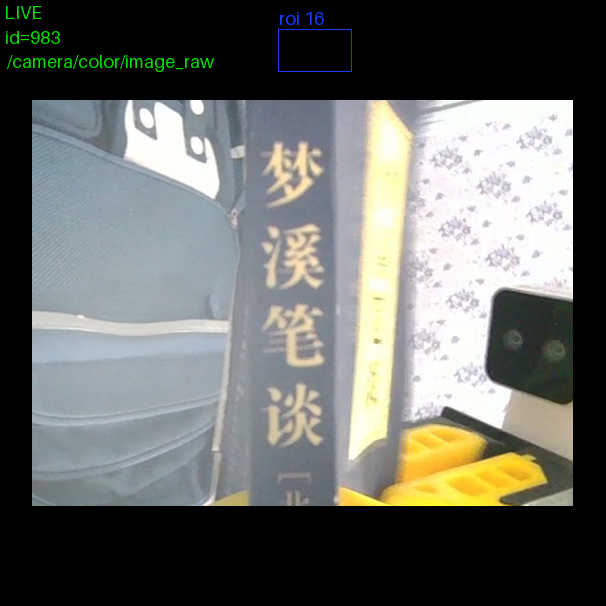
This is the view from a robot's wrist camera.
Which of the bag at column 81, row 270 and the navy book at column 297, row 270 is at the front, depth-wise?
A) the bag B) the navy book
B) the navy book
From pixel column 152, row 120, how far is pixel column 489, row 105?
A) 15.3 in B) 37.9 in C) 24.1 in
C) 24.1 in
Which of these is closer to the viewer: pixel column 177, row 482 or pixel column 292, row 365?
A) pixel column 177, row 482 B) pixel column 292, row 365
B) pixel column 292, row 365
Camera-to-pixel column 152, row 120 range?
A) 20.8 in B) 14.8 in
B) 14.8 in
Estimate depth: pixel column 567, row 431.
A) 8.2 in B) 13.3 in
A) 8.2 in
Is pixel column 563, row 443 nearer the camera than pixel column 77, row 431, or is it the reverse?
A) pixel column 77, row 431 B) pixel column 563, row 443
B) pixel column 563, row 443
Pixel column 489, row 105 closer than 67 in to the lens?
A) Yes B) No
A) Yes
